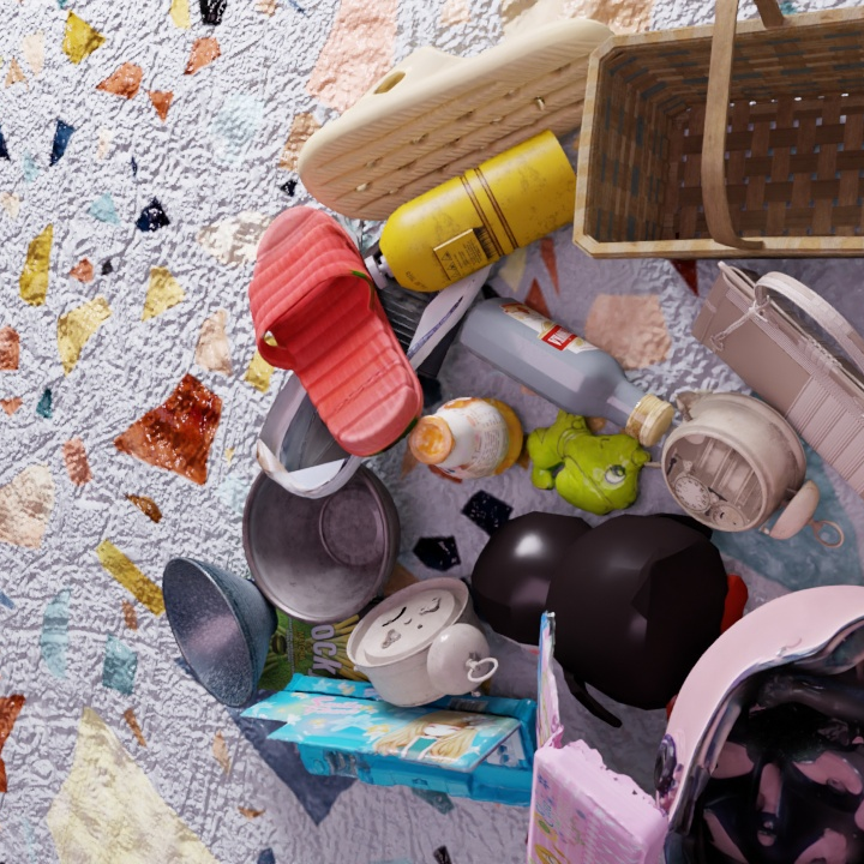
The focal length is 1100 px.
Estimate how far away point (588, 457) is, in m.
0.812
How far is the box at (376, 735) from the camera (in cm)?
86.1
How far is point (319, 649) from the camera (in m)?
0.944
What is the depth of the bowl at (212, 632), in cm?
93.4
